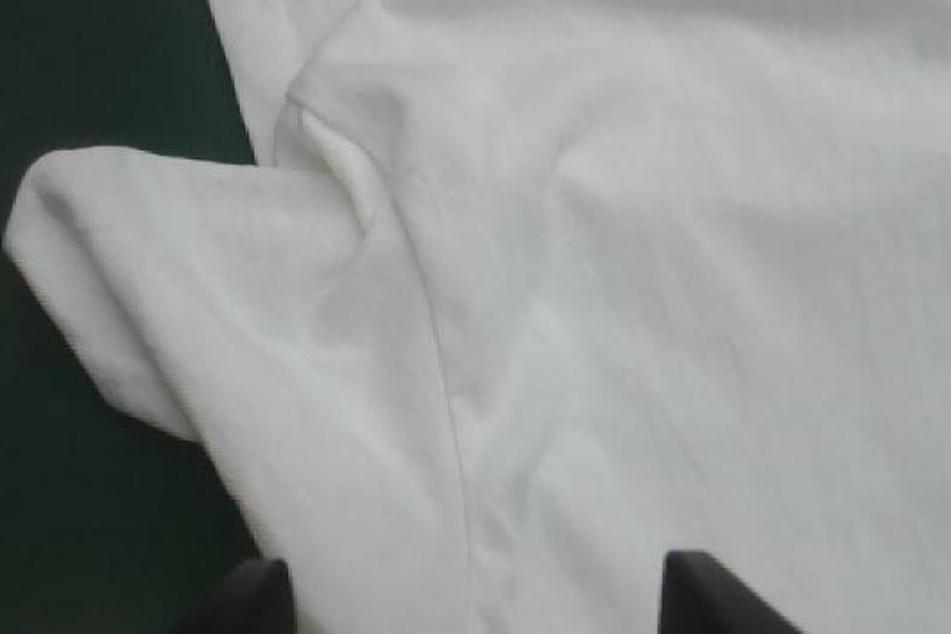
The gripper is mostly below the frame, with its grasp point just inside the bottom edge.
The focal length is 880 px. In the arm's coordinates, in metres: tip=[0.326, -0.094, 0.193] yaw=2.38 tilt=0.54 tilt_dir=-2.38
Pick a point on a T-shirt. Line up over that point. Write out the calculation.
T-shirt: pixel (572, 291)
Where the gripper would land: (467, 580)
Offset right in the picture ≈ 0.031 m
Offset up in the picture ≈ 0.078 m
Picture right, in the arm's axes = (cos(yaw), sin(yaw)) = (cos(2.38), sin(2.38)) = (-0.724, 0.690)
Picture up, in the arm's axes = (-sin(yaw), cos(yaw)) = (-0.690, -0.724)
Move = offset right × picture right + offset up × picture up = 0.031 × (-0.724, 0.690) + 0.078 × (-0.690, -0.724) = (-0.076, -0.035) m
Target = tip + move = (0.326, -0.094) + (-0.076, -0.035) = (0.250, -0.129) m
Distance to move = √((-0.076)² + (-0.035)²) = 0.084 m
Lined up to begin with (within 0.02 m)? 0.084 ≥ 0.02, so no
